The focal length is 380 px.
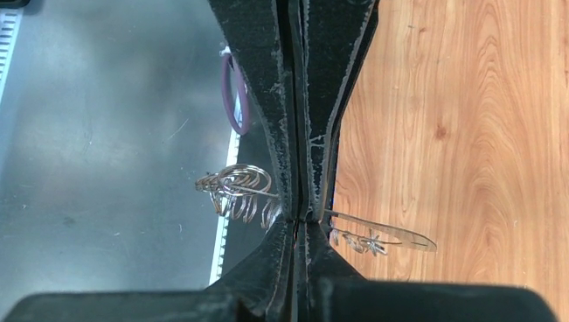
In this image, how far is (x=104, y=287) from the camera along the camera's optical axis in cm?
44.8

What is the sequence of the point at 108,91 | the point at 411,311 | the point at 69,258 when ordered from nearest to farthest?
the point at 411,311
the point at 69,258
the point at 108,91

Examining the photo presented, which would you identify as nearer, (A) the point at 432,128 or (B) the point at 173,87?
(A) the point at 432,128

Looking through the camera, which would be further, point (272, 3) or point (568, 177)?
point (568, 177)

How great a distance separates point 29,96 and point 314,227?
0.55 m

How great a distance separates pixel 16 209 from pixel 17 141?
0.09 m

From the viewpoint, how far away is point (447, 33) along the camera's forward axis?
453 mm

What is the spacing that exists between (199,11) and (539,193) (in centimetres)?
46.9

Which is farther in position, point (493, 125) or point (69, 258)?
point (69, 258)

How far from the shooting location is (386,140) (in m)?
0.44

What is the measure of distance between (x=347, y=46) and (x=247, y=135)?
37.9cm

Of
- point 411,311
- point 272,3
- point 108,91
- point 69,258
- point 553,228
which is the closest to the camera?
point 411,311

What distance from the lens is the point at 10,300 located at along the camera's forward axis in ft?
1.52

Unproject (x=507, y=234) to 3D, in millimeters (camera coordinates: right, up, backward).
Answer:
(241, -80, -393)

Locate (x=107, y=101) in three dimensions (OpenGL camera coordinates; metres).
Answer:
(-0.232, 0.077, -0.502)

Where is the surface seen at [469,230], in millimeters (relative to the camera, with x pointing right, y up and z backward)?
(203, -76, -400)

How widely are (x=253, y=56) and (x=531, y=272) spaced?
0.42m

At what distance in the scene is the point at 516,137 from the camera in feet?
1.36

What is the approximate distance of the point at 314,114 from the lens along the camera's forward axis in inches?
3.85

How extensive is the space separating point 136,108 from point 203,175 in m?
0.13

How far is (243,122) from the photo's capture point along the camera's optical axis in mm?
464

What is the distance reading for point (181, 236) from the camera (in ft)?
1.47

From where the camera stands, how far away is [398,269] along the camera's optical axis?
0.40 m
